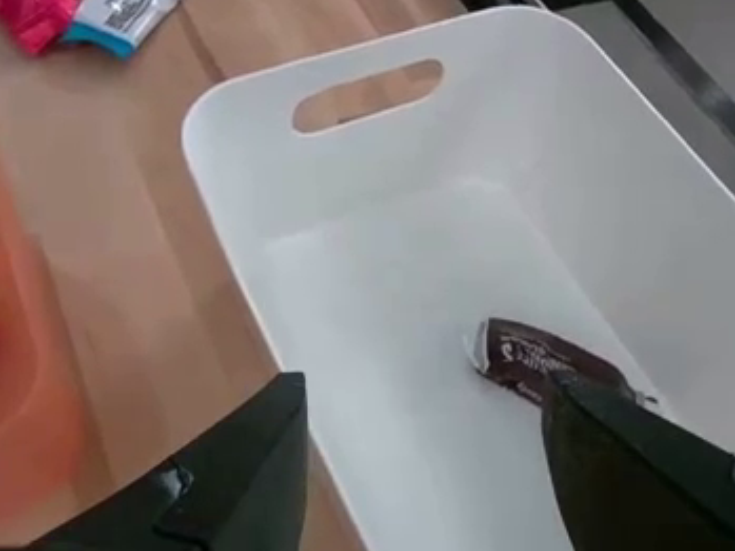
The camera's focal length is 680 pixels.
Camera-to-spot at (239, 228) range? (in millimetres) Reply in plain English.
Depth: 247 mm.
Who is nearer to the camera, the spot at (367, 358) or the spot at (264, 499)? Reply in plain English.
It looks like the spot at (264, 499) is nearer.
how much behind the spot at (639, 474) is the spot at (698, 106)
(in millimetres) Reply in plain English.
Something like 1538 mm.
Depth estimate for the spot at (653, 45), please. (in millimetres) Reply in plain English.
Somewhere near 1716 mm.
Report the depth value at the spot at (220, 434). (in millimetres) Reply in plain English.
About 80 mm.
